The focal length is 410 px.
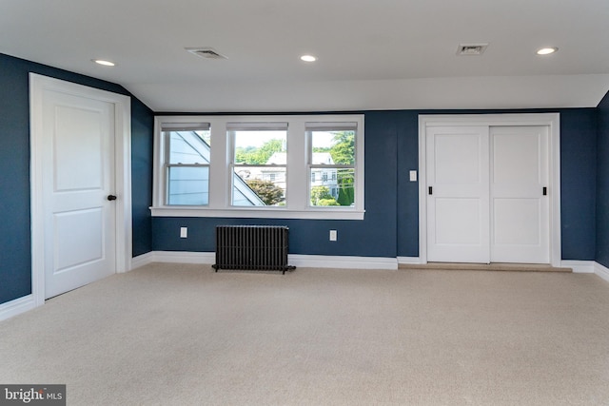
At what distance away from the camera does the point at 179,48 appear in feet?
10.7

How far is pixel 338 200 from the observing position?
17.0ft

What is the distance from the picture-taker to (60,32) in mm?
2861

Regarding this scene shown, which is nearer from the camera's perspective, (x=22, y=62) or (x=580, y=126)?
(x=22, y=62)

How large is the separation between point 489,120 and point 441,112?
579mm

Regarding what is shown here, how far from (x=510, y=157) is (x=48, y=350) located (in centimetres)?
501

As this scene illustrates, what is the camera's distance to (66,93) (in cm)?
391

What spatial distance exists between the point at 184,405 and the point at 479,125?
14.6 feet

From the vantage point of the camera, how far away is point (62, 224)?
3.97 m

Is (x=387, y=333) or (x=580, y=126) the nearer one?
(x=387, y=333)

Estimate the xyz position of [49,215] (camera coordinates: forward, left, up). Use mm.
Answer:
(3785, 2351, -114)

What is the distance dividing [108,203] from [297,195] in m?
2.18

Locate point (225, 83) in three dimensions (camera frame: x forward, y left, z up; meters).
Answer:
(4.60, 0.88, 1.34)

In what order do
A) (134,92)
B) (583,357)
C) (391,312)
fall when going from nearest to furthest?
1. (583,357)
2. (391,312)
3. (134,92)

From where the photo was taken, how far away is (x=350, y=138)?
514 centimetres

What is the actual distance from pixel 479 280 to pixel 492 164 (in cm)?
151

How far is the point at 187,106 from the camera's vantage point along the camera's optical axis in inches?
202

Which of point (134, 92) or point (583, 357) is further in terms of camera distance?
point (134, 92)

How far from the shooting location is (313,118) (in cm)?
509

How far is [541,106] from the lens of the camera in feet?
15.7

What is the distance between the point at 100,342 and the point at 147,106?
3.25 meters

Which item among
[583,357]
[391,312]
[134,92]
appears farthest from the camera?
[134,92]

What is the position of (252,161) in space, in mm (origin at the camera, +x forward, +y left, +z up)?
(5309, 669, 540)
